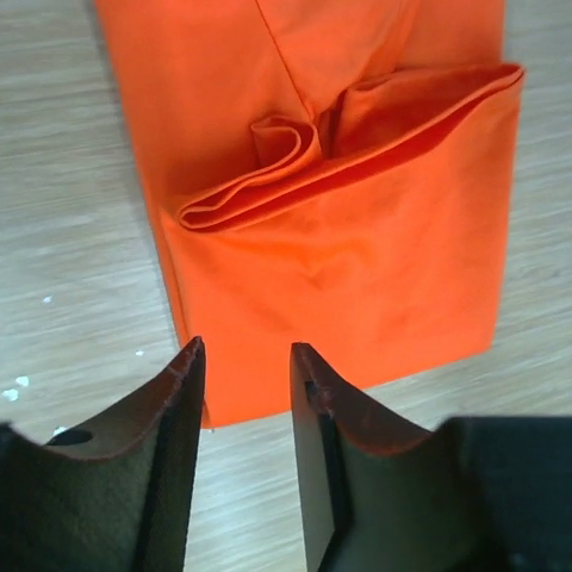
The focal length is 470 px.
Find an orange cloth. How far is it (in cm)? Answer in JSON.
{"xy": [324, 142], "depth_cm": 23.8}
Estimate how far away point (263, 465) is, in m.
0.337
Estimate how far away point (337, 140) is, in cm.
23.7
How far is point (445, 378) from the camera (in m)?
0.360
